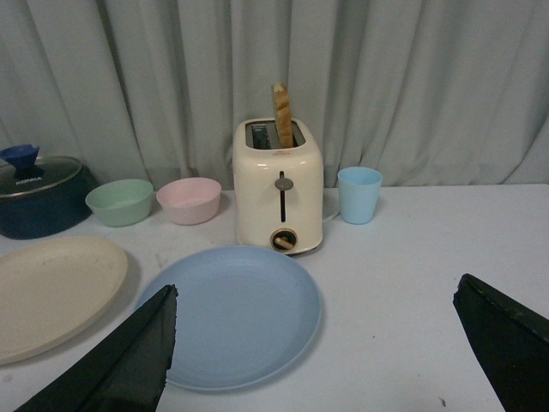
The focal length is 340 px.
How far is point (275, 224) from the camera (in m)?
0.490
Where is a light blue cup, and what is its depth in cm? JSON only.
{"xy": [358, 194], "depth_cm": 57.2}
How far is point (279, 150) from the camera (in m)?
0.483
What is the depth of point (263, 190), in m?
0.466
